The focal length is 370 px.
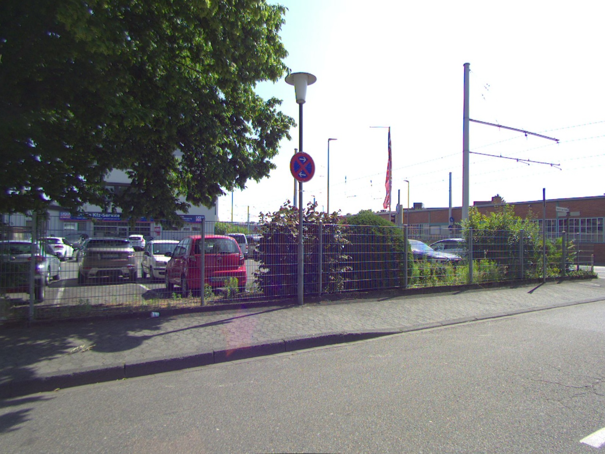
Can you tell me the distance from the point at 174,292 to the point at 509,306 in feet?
25.3

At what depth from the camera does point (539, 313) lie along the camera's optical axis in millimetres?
7445

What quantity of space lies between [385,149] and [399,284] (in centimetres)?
1393

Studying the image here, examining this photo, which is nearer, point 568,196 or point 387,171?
point 387,171

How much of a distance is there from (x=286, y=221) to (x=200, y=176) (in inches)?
94.8

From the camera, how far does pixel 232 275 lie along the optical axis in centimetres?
938

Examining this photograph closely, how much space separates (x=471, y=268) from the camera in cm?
1085

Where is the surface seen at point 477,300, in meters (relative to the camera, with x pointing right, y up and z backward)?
(4.00, -1.61, -8.49)

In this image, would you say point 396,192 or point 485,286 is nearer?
point 485,286

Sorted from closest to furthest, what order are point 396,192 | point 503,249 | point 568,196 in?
point 503,249 < point 396,192 < point 568,196

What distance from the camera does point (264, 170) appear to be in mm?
8573

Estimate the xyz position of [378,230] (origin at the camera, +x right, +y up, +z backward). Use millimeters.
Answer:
(1889, -89, -9314)

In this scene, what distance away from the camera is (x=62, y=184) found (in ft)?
21.7

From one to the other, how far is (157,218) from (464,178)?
50.1ft

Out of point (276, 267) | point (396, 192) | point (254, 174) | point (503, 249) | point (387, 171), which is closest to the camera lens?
point (254, 174)

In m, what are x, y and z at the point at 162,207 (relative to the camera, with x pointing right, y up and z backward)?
(-2.47, 0.32, -6.56)

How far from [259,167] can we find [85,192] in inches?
141

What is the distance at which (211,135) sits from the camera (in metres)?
6.27

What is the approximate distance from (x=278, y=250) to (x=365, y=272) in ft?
7.61

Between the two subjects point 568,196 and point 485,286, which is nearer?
point 485,286

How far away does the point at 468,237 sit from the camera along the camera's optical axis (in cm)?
1292

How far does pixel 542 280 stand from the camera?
38.3 ft

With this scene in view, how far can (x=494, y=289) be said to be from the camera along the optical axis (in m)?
9.90
